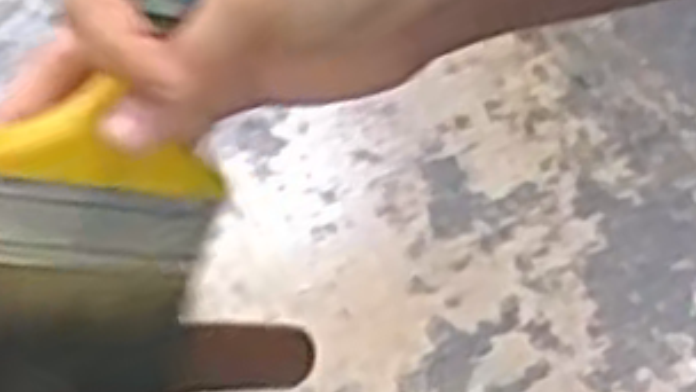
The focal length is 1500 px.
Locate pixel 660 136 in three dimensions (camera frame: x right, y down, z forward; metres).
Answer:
(0.336, -0.064, 1.610)

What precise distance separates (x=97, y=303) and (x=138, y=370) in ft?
0.113

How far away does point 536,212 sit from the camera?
1595 millimetres

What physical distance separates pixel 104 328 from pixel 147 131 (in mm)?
79

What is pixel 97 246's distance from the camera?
0.483m

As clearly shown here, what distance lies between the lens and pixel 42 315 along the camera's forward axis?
486 mm

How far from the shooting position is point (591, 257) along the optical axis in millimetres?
1563

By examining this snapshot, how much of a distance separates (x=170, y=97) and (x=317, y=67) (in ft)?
0.172

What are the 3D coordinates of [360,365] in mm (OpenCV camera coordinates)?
(13, 171, 1536)

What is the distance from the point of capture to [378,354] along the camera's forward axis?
5.050 ft

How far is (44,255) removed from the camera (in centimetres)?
47.5

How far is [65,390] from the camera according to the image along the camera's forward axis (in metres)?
0.498

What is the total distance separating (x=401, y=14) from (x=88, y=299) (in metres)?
0.138

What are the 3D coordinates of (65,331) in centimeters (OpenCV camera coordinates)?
(-9.2, 4.4, 49.1)

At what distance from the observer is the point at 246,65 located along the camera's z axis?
46.6 cm

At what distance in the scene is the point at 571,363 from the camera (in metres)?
1.525
